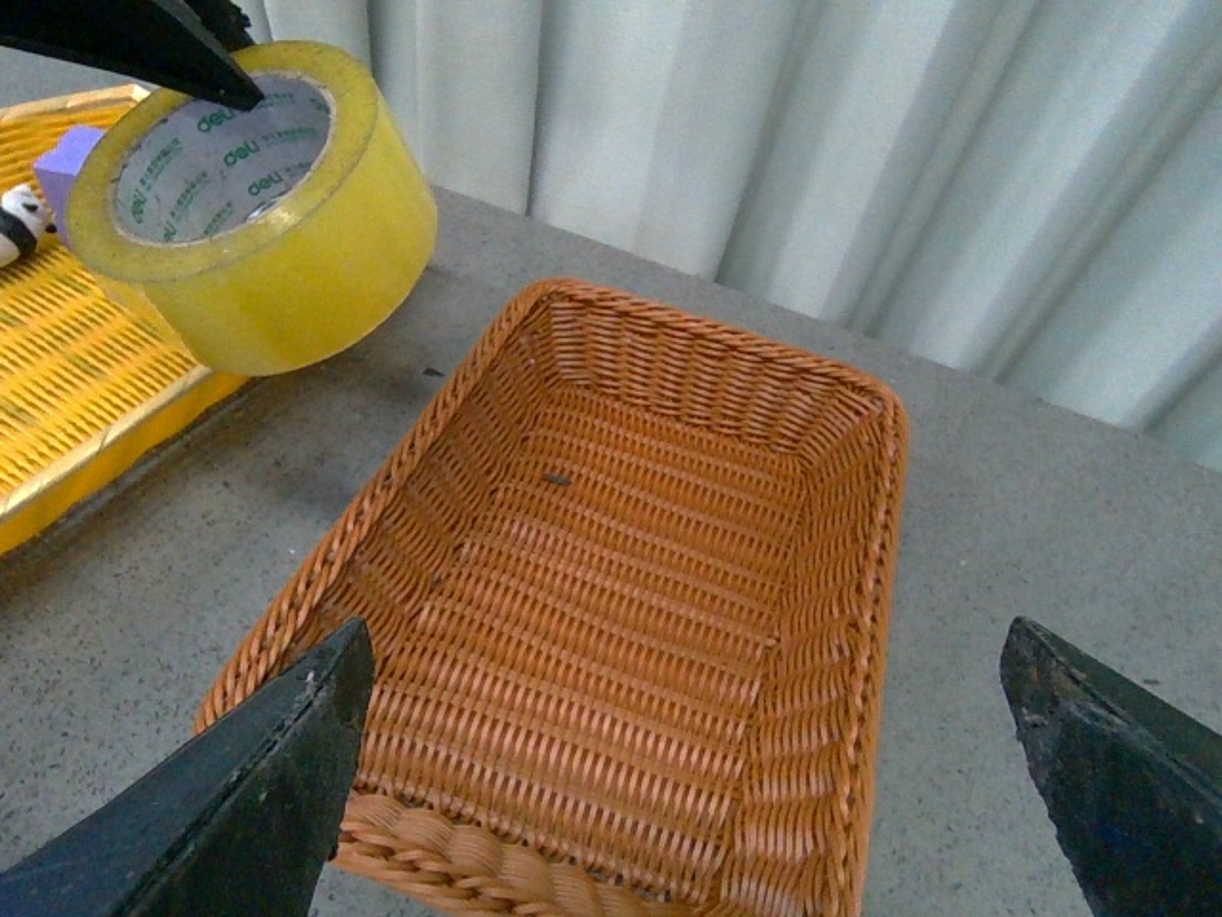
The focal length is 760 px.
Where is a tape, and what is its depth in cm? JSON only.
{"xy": [308, 251], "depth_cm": 22.8}
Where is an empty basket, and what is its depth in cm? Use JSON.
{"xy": [631, 554], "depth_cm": 40.7}
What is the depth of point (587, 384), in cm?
49.4
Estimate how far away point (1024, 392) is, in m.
0.65
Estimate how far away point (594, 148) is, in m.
0.60
